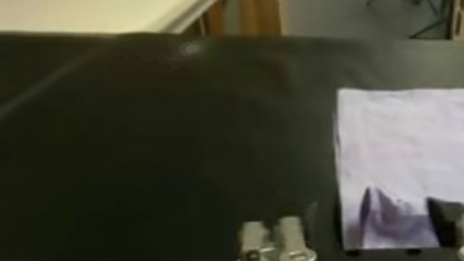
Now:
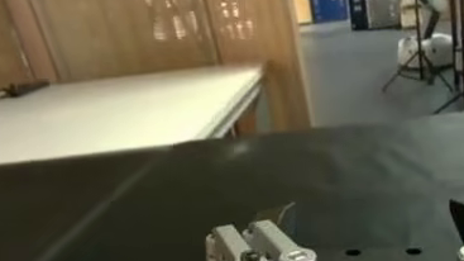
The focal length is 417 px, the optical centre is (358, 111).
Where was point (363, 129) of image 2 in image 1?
[325, 45]
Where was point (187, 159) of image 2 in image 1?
[133, 52]
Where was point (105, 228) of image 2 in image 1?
[30, 116]
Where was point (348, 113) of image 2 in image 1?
[327, 23]
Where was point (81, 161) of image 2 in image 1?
[15, 39]
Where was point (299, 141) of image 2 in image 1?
[255, 48]
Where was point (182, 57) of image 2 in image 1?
out of view
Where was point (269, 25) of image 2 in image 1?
out of view
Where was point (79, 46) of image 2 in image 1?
out of view
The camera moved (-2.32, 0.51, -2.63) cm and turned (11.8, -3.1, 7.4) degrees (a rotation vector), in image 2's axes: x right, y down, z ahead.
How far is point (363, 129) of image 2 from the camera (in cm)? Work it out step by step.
Same point in image 1: (325, 45)
Lens distortion: small
With the camera's turn undone = (325, 45) rotated by (-11.8, 3.1, -7.4) degrees = (345, 135)
Parallax in x = 345 - 363 = -18 px
Pixels from centre = 345 - 358 = -13 px
Depth = (focal length · move right - pixels from centre · move ahead) / parallax = (417 · (-2.32) - (-13) · (-2.63)) / (-18) = (-967.44 - 34.19) / (-18) = -1001.63 / (-18) = 55.6 cm
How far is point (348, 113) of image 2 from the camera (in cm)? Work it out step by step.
Same point in image 1: (327, 23)
Lens distortion: small
With the camera's turn undone = (327, 23) rotated by (-11.8, 3.1, -7.4) degrees = (345, 113)
Parallax in x = 345 - 348 = -3 px, too small to triangulate
Estimated depth ≈ 307.0 cm
